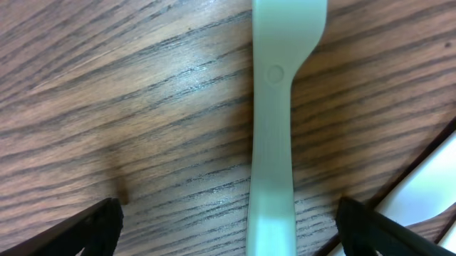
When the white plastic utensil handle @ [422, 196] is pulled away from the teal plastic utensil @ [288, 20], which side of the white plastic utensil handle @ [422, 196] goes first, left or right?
right
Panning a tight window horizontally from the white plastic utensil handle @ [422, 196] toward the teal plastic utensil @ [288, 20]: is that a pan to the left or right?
left
